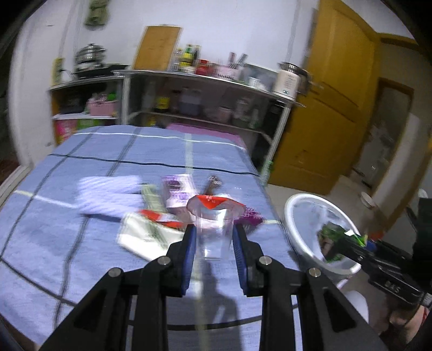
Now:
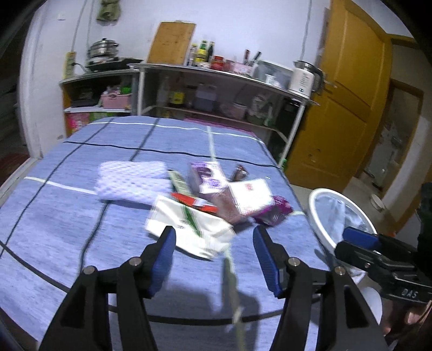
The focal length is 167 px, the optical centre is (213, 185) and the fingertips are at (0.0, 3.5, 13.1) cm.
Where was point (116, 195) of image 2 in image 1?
[95, 210]
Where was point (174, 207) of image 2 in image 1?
[141, 223]
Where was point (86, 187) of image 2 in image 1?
[69, 202]
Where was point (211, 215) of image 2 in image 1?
[174, 230]
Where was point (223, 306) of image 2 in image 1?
[186, 313]
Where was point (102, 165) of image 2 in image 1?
[83, 180]
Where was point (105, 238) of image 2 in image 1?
[86, 250]
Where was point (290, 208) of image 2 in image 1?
[261, 218]
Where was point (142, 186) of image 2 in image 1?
[117, 202]
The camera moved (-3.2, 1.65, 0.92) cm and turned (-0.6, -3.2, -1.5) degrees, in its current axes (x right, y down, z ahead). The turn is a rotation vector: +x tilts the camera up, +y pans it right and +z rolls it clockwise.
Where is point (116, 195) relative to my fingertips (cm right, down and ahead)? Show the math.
In image 1: (95, 210)
Lens distortion: too large to triangulate
Depth ≈ 19.3 cm
Right of the camera ≈ -12.8 cm
Down from the camera ≈ 1.3 cm
Offset = (right, down, depth) − fingertips = (-12.8, 1.3, 19.3) − (0.0, 3.5, 13.1) = (-12.8, -2.2, 6.2) cm
Is that point where the fingertips would close? no
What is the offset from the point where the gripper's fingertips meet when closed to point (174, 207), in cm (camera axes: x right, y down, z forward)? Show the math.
In image 1: (141, 223)
Lens distortion: too large to triangulate
Depth ≈ 17.1 cm
Right of the camera ≈ -4.2 cm
Down from the camera ≈ 2.3 cm
Offset = (right, down, depth) − fingertips = (-4.2, 2.3, 17.1) − (0.0, 3.5, 13.1) = (-4.2, -1.2, 4.0) cm
Is that point where the fingertips would close? no
